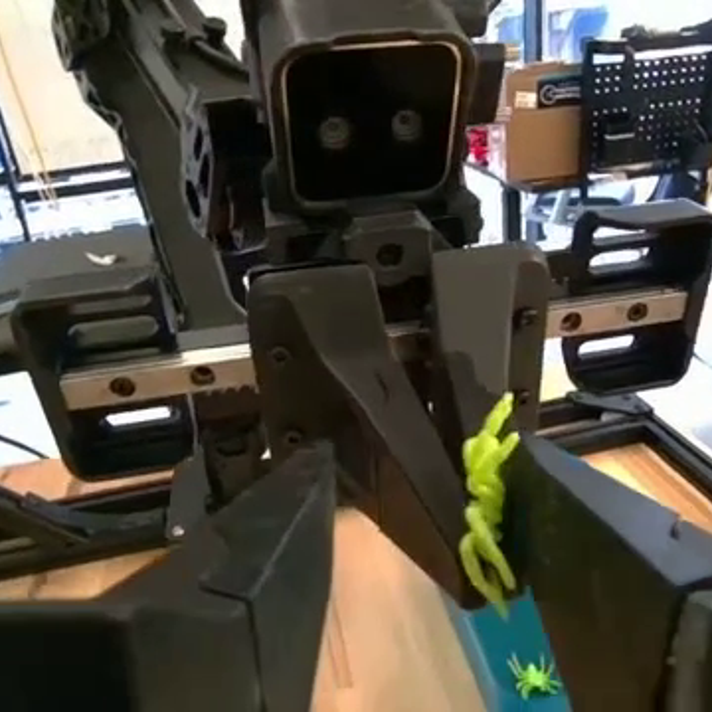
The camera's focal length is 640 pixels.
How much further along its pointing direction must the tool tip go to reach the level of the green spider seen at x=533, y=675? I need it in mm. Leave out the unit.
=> 193
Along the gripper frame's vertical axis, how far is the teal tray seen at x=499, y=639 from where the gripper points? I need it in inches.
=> 10.1 down
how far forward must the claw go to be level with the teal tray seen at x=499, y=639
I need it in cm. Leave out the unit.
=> 22.2
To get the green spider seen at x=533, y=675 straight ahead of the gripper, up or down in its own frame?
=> down
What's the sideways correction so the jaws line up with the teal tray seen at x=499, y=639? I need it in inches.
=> 2.7 right
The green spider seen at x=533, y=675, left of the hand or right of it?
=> right
